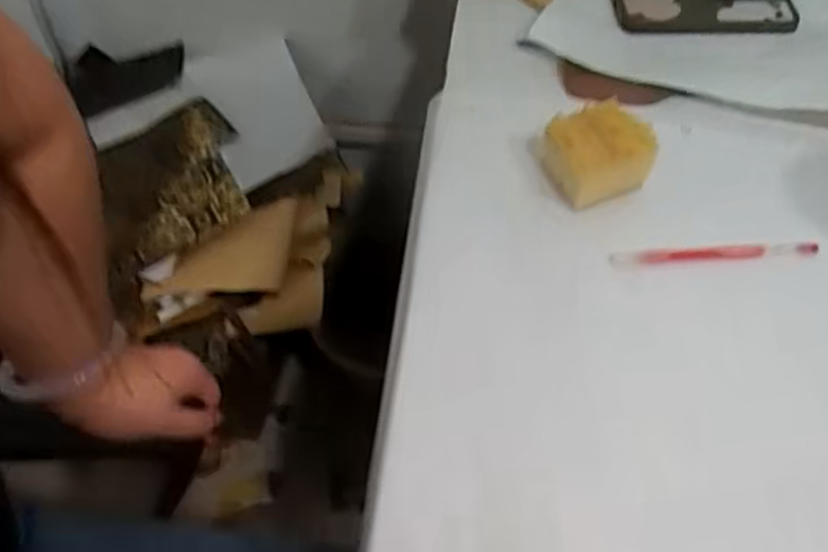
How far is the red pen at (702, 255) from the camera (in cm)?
47.6
